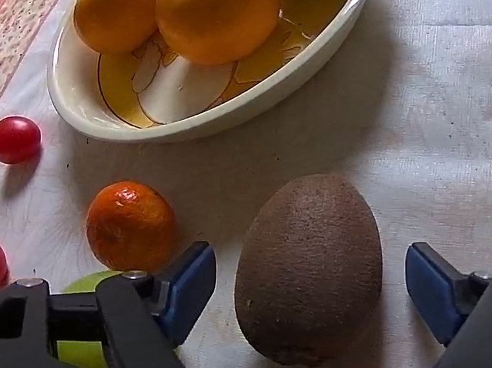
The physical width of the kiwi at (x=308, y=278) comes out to four centimetres.
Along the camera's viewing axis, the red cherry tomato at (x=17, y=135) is twenty-six centimetres out.
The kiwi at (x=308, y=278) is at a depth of twelve centimetres.
